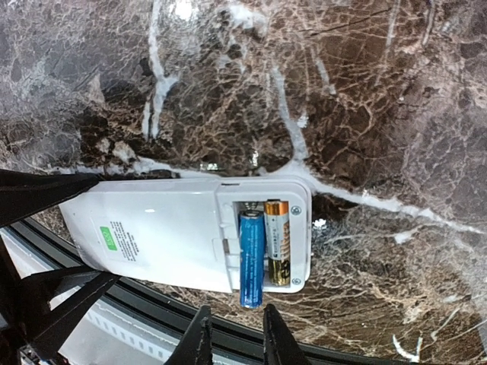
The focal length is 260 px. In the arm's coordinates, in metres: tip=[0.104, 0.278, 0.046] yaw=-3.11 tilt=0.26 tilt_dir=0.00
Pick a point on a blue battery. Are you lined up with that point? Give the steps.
Blue battery: at (253, 230)
Going straight down, the gripper lands at: (245, 292)
Error right in the picture ≈ 0.001 m
Error up in the picture ≈ 0.027 m
Picture right, in the arm's axes = (cos(yaw), sin(yaw)) = (cos(-3.11), sin(-3.11)) = (-1.000, -0.032)
Picture up, in the arm's axes = (-sin(yaw), cos(yaw)) = (0.032, -1.000)
Move = error right · picture right + error up · picture up = 0.001 · (-1.000, -0.032) + 0.027 · (0.032, -1.000) = (0.000, -0.027) m
Goal = tip + move = (0.104, 0.278) + (0.000, -0.027) = (0.104, 0.251) m
Distance to move = √(0.000² + (-0.027)²) = 0.027 m
Lined up (within 0.02 m)? 0.027 ≥ 0.02, so no
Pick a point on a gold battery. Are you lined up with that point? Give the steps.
Gold battery: at (276, 211)
Going straight down, the gripper lands at: (245, 292)
Error right in the picture ≈ 0.009 m
Error up in the picture ≈ 0.036 m
Picture right, in the arm's axes = (cos(yaw), sin(yaw)) = (cos(-3.11), sin(-3.11)) = (-1.000, -0.032)
Picture up, in the arm's axes = (-sin(yaw), cos(yaw)) = (0.032, -1.000)
Move = error right · picture right + error up · picture up = 0.009 · (-1.000, -0.032) + 0.036 · (0.032, -1.000) = (-0.008, -0.036) m
Goal = tip + move = (0.104, 0.278) + (-0.008, -0.036) = (0.096, 0.242) m
Distance to move = √((-0.008)² + (-0.036)²) = 0.037 m
Lined up (within 0.02 m)? 0.037 ≥ 0.02, so no
